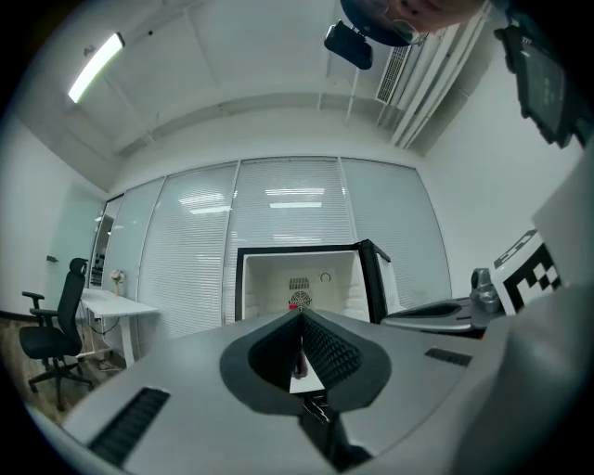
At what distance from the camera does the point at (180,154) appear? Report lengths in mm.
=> Close to 1473 mm.
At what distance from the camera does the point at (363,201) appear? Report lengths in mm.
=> Close to 1245 mm.
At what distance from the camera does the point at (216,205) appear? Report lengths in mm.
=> Close to 1227 mm.
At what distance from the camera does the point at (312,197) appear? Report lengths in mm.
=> Close to 1256 mm.
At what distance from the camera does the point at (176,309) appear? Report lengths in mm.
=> Close to 934 mm.
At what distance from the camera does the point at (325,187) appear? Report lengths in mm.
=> Close to 1290 mm.
